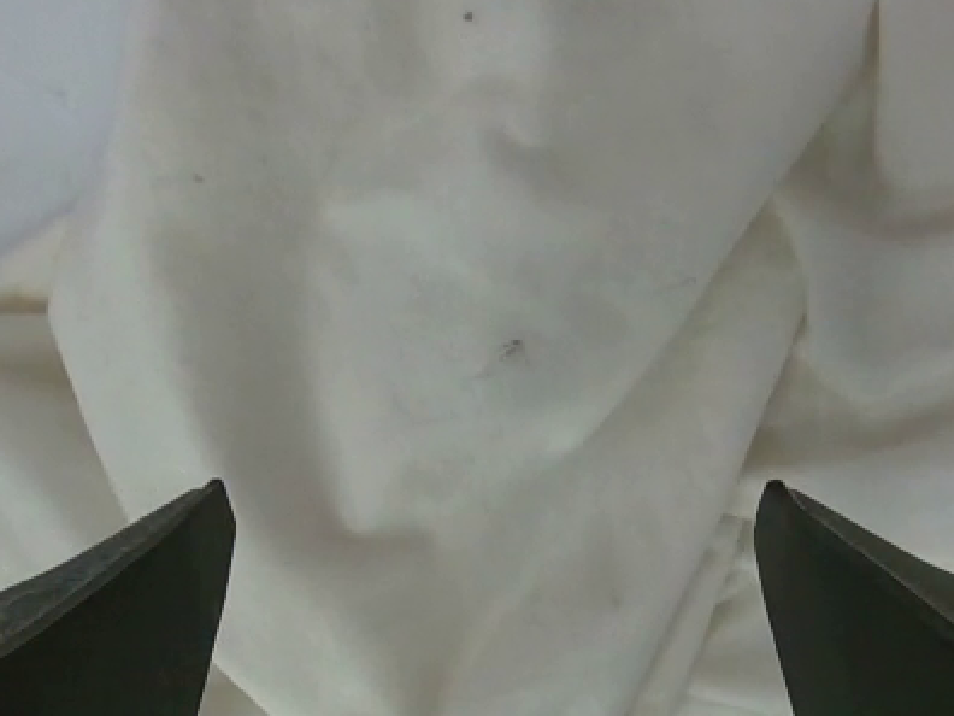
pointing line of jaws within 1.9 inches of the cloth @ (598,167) Yes
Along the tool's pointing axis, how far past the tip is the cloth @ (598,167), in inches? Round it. The cloth @ (598,167): 4 inches.
